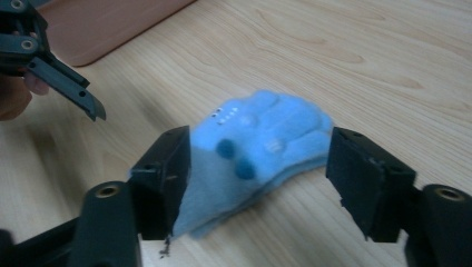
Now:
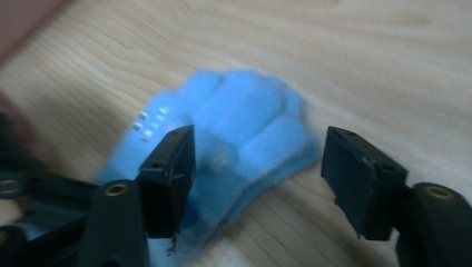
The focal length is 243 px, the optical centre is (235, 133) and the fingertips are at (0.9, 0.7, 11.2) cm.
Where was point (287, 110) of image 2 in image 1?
[322, 127]
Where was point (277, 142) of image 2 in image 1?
[313, 144]
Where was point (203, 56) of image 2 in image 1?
[261, 80]
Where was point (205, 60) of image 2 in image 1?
[263, 83]
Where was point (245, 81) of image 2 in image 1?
[295, 102]
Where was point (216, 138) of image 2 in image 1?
[273, 134]
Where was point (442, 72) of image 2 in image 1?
[424, 120]
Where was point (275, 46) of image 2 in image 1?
[315, 83]
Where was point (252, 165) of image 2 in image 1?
[294, 155]
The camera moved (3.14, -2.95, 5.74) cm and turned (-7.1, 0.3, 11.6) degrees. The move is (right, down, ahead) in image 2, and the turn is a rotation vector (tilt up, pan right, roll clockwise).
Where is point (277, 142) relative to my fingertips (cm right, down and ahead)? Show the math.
Same point in image 1: (313, 144)
Lens distortion: small
With the camera's turn undone = (313, 144) rotated by (7.1, -0.3, -11.6) degrees = (310, 98)
Disparity in y = 98 - 142 = -44 px
Pixels from centre = 98 - 133 = -35 px
Depth = (focal length × move down - pixels from centre × move ahead) / disparity = (243 × (-2.95) - (-35) × 5.74) / (-44) = (-716.85 - (-200.9)) / (-44) = -515.95 / (-44) = 11.7 cm
Right of the camera = (x - centre x) × depth / focal length = (277 - 235) × 11.7 / 243 = 2.0 cm
Down from the camera = (y - centre y) × depth / focal length = (142 - 133) × 11.7 / 243 = 0.4 cm
From the fingertips = (right, down, depth) - fingertips = (2.0, 0.4, 11.7) - (0.9, 0.7, 11.2) = (1.1, -0.3, 0.5) cm
If I closed now, would that point be between the fingertips? yes
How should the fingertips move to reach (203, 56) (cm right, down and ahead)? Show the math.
Same point in image 1: (261, 80)
Lens distortion: small
With the camera's turn undone = (261, 80) rotated by (7.1, -0.3, -11.6) degrees = (246, 43)
Disparity in x = 246 - 203 = 43 px
Pixels from centre = 246 - 235 = 11 px
Depth = (focal length × move right - pixels from centre × move ahead) / disparity = (243 × 3.14 - 11 × 5.74) / 43 = (763.02 - 63.14) / 43 = 699.88 / 43 = 16.3 cm
Right of the camera = (x - centre x) × depth / focal length = (203 - 235) × 16.3 / 243 = -2.1 cm
Down from the camera = (y - centre y) × depth / focal length = (56 - 133) × 16.3 / 243 = -5.2 cm
From the fingertips = (right, down, depth) - fingertips = (-2.1, -5.2, 16.3) - (0.9, 0.7, 11.2) = (-3.0, -5.9, 5.1) cm
If I closed now, would that point be between the fingertips? no
